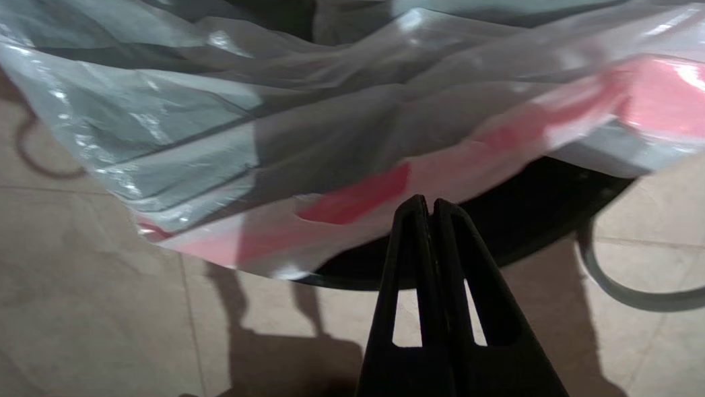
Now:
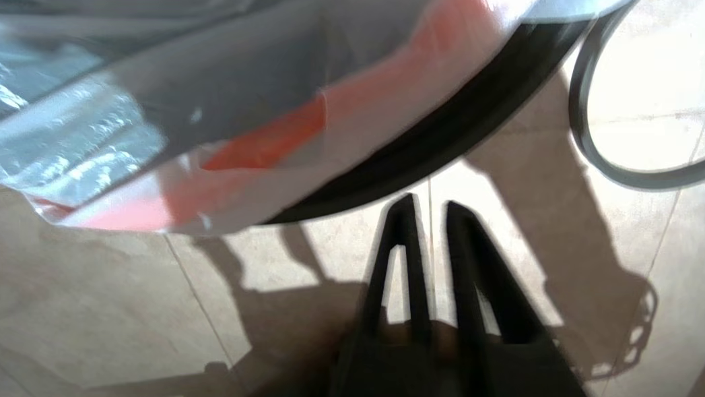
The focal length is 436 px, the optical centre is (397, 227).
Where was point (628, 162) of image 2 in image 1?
[624, 279]
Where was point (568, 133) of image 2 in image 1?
[574, 244]
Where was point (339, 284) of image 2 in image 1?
[333, 340]
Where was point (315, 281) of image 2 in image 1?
[311, 333]
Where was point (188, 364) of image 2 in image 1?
[162, 391]
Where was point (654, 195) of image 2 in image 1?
[643, 314]
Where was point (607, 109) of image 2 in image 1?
[612, 229]
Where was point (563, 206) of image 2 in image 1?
[559, 308]
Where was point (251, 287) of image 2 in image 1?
[248, 327]
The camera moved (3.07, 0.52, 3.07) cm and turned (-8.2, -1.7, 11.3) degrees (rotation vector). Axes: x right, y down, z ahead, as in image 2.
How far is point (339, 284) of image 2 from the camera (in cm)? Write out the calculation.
In image 1: (333, 340)
Lens distortion: small
Corrected for the turn = (333, 340) rotated by (8.2, 1.7, -11.3) degrees = (364, 284)
Shift in x = 364 - 339 = 25 px
Pixels from centre = 364 - 397 = -33 px
Depth = (focal length * move right - pixels from centre * move ahead) / shift = (436 * 3.07 - (-33) * 3.07) / 25 = (1338.52 - (-101.31)) / 25 = 1439.83 / 25 = 57.6 cm
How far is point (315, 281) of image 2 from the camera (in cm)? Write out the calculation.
In image 1: (311, 333)
Lens distortion: small
Corrected for the turn = (311, 333) rotated by (8.2, 1.7, -11.3) degrees = (342, 282)
Shift in x = 342 - 315 = 27 px
Pixels from centre = 342 - 397 = -55 px
Depth = (focal length * move right - pixels from centre * move ahead) / shift = (436 * 3.07 - (-55) * 3.07) / 27 = (1338.52 - (-168.85)) / 27 = 1507.37 / 27 = 55.8 cm
